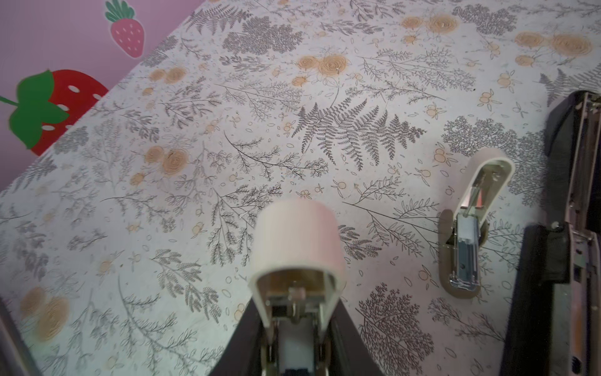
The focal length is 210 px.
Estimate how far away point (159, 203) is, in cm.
26.7
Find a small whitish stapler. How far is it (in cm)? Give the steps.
Position in the image: (489, 171)
Endpoints: (448, 292), (490, 147)
Apparent size = √((490 - 448)² + (292 - 147)²) = 151 px
Physical size ≈ 11.2 cm
Distance = focal length · physical size / apparent size = 210 · 11.2 / 151 = 15.6 cm
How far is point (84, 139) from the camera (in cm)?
34.8
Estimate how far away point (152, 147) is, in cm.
31.2
